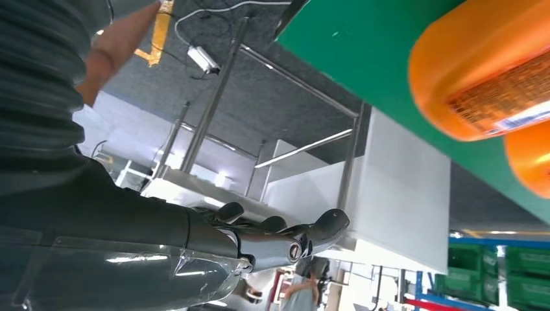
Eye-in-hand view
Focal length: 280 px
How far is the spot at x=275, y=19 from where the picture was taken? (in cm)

118.1

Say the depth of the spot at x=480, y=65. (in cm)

16.1

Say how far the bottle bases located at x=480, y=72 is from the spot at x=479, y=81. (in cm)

0.5

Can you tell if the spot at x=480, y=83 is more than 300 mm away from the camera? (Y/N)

N

